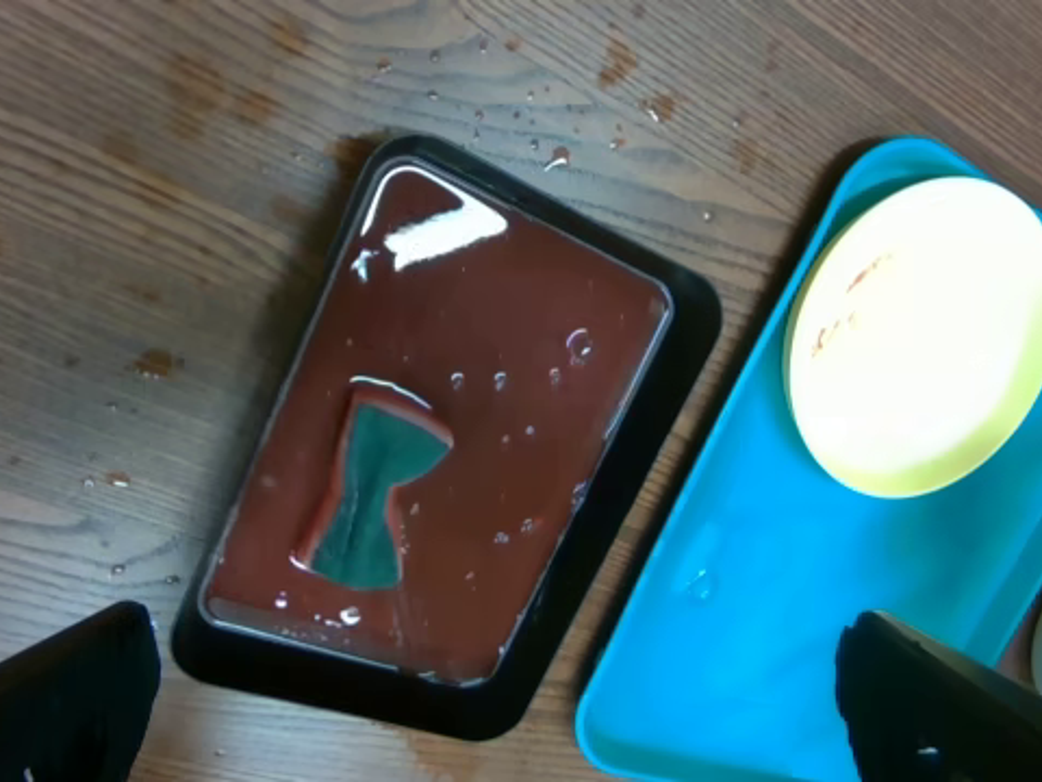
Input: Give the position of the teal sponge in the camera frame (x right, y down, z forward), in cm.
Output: (-6.6, 5.6, 36.5)
